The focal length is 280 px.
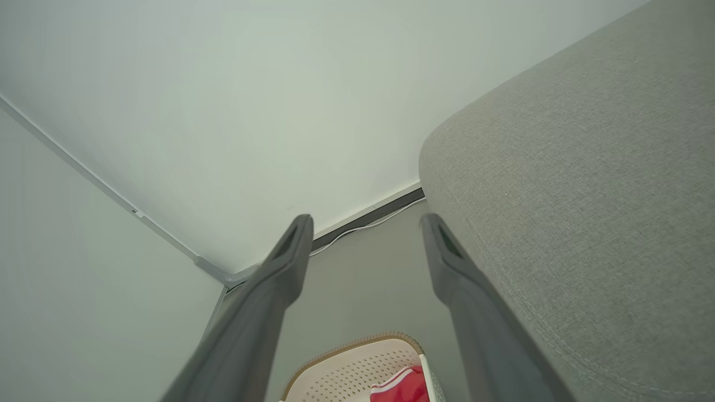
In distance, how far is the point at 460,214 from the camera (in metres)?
0.344

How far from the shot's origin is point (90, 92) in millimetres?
680

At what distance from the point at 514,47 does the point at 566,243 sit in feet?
2.084

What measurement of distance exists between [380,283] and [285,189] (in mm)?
412

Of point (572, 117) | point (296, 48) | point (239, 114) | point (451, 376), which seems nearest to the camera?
point (572, 117)

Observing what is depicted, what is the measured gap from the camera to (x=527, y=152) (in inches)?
12.30

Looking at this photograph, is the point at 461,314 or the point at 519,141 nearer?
the point at 461,314

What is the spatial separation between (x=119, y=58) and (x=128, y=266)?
0.561 meters

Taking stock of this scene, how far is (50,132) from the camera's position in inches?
28.51

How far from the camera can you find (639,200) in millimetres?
208

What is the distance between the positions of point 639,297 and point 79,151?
1170mm

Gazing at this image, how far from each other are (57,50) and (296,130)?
598mm

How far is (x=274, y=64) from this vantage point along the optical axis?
670 mm

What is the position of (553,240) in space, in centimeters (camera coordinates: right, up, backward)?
(16.9, -3.6, -23.6)

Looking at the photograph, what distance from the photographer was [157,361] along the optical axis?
74.5 centimetres

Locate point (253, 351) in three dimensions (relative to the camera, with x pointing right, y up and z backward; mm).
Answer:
(-23, -34, -62)

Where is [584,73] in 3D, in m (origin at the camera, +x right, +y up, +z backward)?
(0.287, 0.159, -0.341)

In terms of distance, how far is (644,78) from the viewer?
0.276 meters

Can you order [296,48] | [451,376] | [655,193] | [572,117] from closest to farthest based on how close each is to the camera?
1. [655,193]
2. [572,117]
3. [451,376]
4. [296,48]

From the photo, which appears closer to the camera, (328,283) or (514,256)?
(514,256)

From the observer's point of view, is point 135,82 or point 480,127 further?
point 135,82

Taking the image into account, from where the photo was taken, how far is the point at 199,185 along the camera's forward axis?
2.803 ft

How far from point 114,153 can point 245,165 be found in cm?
37.3
